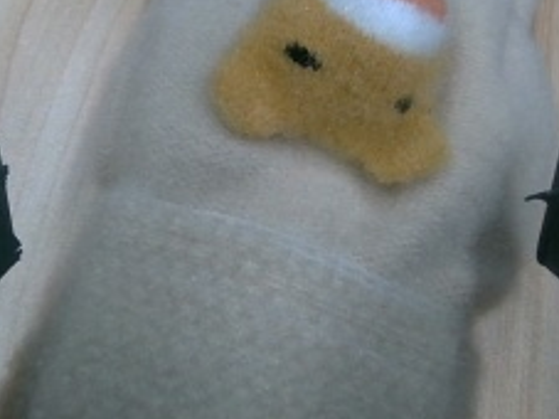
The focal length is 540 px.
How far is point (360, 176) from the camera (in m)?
0.088
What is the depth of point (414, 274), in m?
0.087
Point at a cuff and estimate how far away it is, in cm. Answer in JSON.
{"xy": [259, 326], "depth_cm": 7.8}
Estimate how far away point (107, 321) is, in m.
0.079
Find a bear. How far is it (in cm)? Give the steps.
Location: (345, 67)
Endpoints: (247, 23), (446, 30)
Span in the image = sqrt((446 - 247)**2 + (30 - 23)**2) = 199 px
Real span ~ 3.2 cm
Depth = focal length * real span / span in the image = 540 * 3.2 / 199 = 8.7 cm
